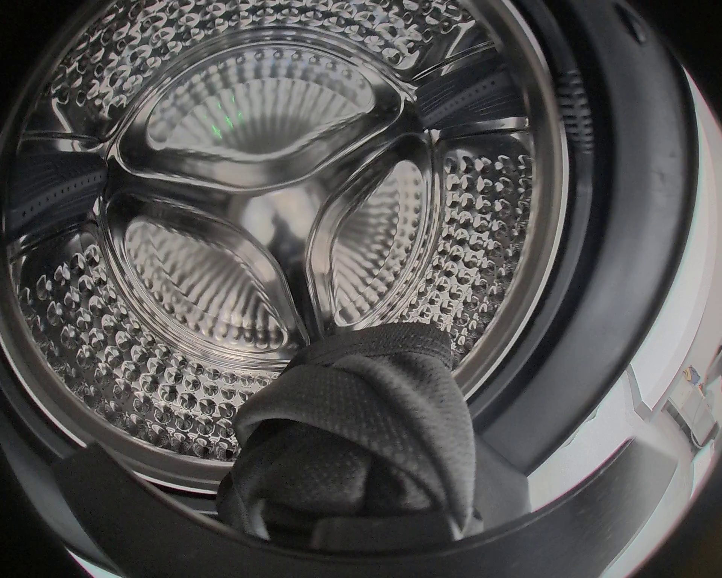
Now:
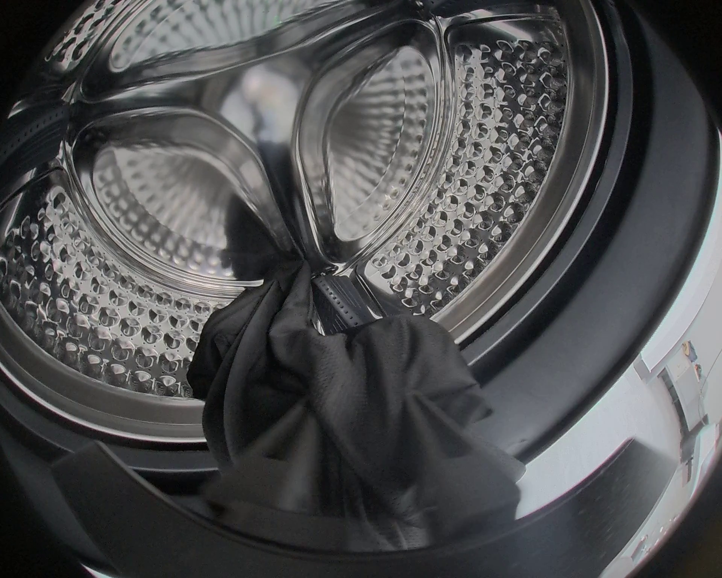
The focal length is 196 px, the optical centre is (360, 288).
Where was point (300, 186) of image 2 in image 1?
[308, 282]
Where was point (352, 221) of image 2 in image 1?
[350, 308]
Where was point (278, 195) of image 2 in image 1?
[288, 289]
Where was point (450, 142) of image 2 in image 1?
[439, 238]
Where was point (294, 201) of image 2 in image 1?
[303, 295]
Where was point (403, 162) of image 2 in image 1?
[397, 255]
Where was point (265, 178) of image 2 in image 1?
[279, 277]
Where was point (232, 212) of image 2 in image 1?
[247, 298]
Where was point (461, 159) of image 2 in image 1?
[448, 255]
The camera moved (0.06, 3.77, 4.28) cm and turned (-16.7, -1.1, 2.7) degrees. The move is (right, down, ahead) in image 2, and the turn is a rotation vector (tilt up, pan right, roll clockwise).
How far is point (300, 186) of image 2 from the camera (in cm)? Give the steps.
In image 1: (308, 282)
Lens distortion: too large to triangulate
Depth ≈ 19.9 cm
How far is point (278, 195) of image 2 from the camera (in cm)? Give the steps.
In image 1: (288, 289)
Lens distortion: too large to triangulate
Depth ≈ 19.5 cm
